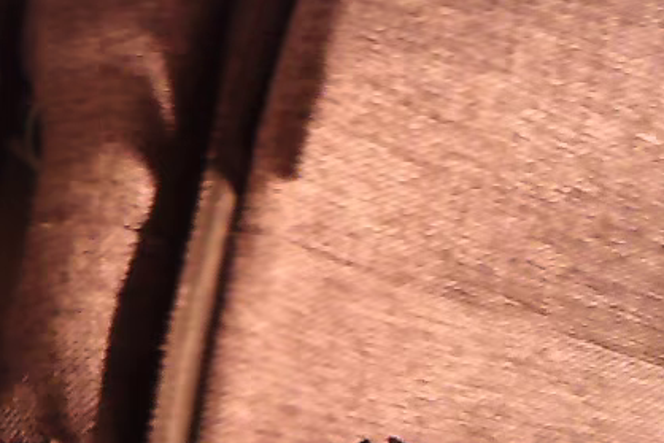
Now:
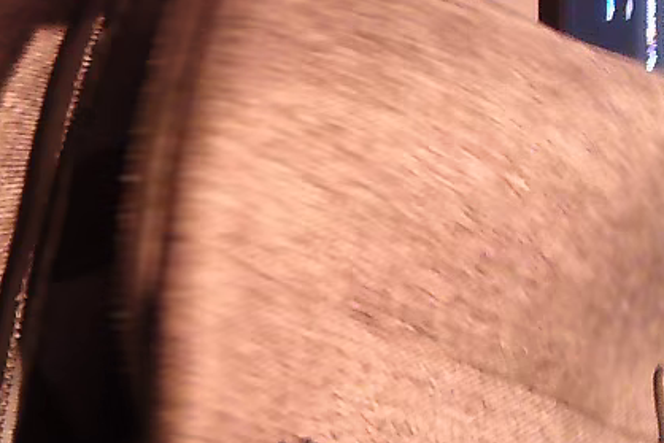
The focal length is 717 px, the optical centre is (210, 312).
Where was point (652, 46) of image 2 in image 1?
out of view
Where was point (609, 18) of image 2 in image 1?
out of view
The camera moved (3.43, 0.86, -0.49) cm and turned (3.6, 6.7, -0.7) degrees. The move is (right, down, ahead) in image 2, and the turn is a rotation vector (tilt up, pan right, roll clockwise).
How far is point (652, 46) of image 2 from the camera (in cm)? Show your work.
In image 1: out of view, so can't triangulate
Depth ≈ 51.7 cm
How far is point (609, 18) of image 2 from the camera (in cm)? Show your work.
In image 1: out of view, so can't triangulate
Depth ≈ 53.0 cm
